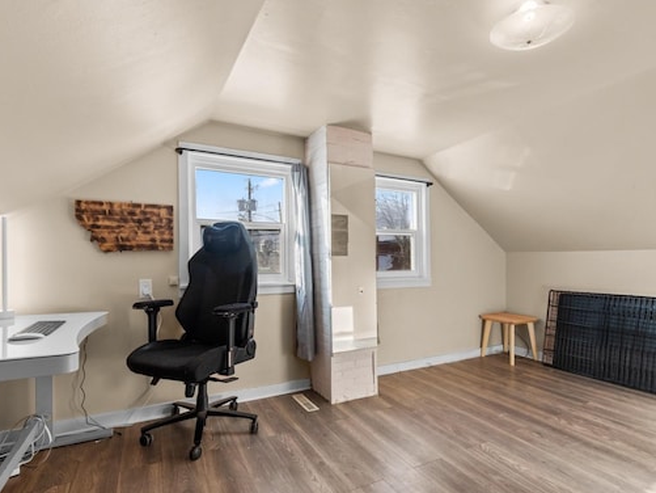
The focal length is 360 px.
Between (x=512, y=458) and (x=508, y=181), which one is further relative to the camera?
(x=508, y=181)

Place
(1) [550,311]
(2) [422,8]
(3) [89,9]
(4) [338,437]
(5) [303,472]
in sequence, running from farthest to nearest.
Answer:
(1) [550,311], (4) [338,437], (5) [303,472], (2) [422,8], (3) [89,9]

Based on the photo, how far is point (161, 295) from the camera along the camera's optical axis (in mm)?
2685

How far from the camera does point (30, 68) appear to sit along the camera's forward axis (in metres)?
1.13

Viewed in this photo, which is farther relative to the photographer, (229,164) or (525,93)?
(229,164)

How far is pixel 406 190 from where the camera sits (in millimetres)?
3893

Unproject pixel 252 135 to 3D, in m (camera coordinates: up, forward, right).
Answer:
(0.92, 3.05, -0.63)

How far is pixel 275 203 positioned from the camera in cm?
321

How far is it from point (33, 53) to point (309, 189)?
217 centimetres

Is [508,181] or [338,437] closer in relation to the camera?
[338,437]

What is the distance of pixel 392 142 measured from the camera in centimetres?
336

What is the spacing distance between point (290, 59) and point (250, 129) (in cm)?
112

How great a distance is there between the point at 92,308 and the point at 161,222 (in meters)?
0.74

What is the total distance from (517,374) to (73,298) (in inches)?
150

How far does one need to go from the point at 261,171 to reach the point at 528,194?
8.13ft

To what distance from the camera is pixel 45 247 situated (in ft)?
7.91

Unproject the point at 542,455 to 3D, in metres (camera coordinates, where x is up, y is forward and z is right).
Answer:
(-1.21, 1.97, 1.24)

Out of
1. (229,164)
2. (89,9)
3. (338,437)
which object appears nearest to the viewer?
(89,9)

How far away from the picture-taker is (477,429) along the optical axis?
2329 millimetres

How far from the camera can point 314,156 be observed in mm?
3081

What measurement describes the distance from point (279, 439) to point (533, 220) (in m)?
3.14

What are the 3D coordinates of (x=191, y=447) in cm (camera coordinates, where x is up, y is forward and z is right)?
(-121, 214, -81)

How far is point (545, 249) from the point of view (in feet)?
12.8
